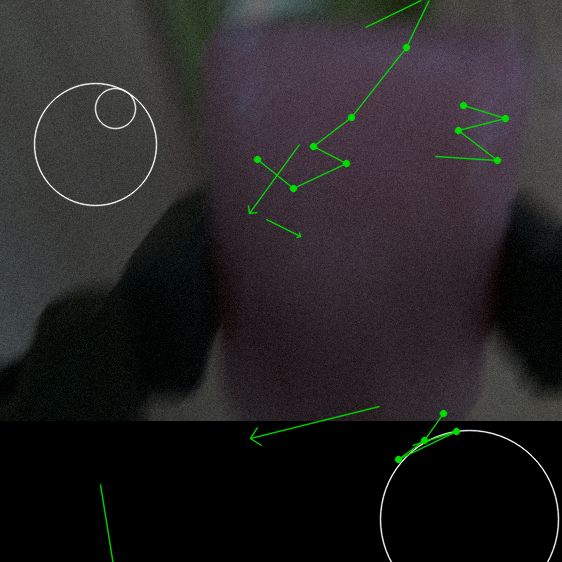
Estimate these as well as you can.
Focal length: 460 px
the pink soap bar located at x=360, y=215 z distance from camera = 7 centimetres
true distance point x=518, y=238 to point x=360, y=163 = 3 centimetres
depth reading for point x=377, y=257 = 7 centimetres
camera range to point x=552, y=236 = 7 centimetres
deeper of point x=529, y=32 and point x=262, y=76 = point x=529, y=32
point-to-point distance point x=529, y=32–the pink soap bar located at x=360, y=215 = 19 centimetres
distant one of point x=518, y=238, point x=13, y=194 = point x=13, y=194
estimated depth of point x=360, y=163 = 7 centimetres
